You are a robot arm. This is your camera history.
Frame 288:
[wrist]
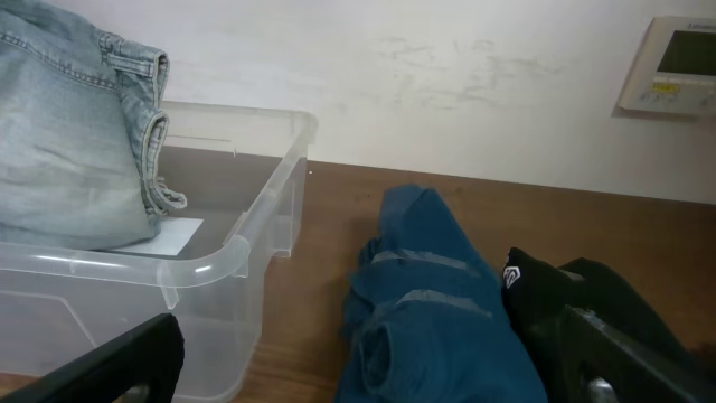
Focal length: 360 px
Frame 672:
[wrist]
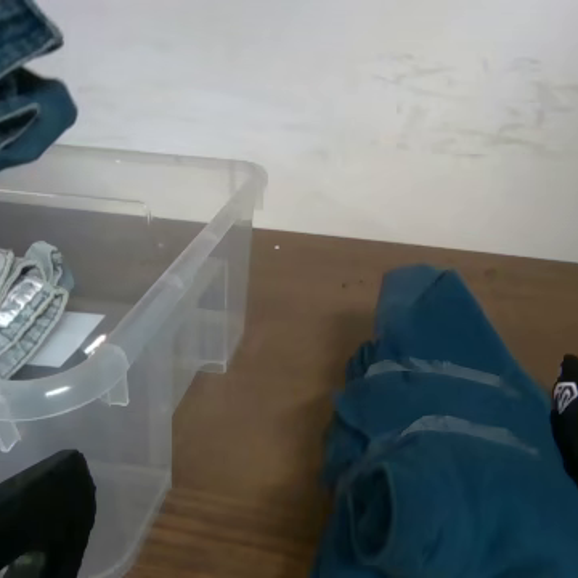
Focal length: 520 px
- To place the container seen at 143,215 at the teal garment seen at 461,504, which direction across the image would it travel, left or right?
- right
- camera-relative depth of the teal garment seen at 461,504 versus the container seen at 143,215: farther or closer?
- closer
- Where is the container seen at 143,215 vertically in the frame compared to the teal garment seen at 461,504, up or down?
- up
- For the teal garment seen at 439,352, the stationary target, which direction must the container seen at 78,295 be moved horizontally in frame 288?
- right
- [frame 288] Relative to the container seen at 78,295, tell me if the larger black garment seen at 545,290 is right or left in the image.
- right
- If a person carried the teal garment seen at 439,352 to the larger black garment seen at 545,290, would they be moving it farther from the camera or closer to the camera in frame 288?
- farther
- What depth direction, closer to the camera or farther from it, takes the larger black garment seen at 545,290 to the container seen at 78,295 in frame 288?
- closer
